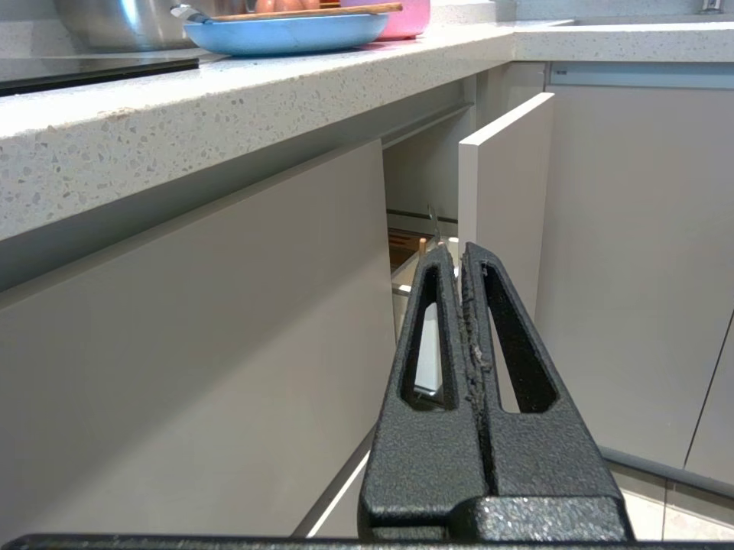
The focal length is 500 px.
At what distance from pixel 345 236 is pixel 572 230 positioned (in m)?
0.463

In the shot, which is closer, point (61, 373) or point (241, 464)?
point (61, 373)

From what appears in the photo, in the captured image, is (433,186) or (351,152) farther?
(433,186)

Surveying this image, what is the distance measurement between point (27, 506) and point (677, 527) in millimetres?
1022

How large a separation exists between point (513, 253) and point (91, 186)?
48.3 cm

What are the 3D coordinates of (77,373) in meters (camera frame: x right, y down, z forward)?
(-0.156, 0.054, 0.281)

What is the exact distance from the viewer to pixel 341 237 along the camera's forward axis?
46.6 centimetres

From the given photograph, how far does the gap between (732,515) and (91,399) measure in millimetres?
1088

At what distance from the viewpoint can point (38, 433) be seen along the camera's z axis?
10.60 inches

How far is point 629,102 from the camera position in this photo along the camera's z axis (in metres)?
0.651

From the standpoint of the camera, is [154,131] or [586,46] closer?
[154,131]

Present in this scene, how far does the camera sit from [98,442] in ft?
0.979

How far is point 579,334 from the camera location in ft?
2.809

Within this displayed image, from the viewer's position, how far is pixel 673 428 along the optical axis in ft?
2.794

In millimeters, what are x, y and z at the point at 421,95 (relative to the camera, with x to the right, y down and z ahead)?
(62, -203, 562)

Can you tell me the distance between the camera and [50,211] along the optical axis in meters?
0.234

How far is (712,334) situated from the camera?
74.0cm
